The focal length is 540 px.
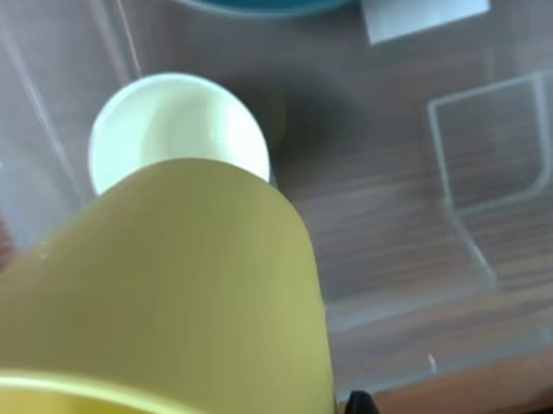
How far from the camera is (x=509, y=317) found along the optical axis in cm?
35.8

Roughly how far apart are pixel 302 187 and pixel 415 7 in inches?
4.87

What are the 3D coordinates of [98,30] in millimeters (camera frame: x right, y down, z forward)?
(-98, -98, 315)

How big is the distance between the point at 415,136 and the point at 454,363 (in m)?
0.167

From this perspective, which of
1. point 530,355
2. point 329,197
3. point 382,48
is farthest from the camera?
point 530,355

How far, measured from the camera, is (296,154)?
1.082 feet

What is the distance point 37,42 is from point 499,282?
32.0 cm

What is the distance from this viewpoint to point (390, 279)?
35.1 centimetres

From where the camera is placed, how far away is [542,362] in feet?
1.204

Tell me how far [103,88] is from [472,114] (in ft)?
0.720

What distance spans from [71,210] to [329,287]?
16.7cm

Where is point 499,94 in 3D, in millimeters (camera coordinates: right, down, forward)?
(137, -69, 317)

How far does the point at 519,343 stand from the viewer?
1.193ft

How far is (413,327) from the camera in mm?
361

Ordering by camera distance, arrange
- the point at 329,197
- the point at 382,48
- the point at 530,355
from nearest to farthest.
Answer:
the point at 382,48 < the point at 329,197 < the point at 530,355

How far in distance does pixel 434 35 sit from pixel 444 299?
0.563 feet

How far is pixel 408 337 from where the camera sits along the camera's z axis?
14.29 inches

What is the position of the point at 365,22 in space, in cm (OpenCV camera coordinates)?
(5.2, -10.6, 30.8)

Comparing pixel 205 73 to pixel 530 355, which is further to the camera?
pixel 530 355

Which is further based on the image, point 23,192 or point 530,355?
point 530,355

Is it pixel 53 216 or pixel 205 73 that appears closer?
pixel 205 73

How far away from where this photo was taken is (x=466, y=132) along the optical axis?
32.4 centimetres

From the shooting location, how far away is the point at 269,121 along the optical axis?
325mm
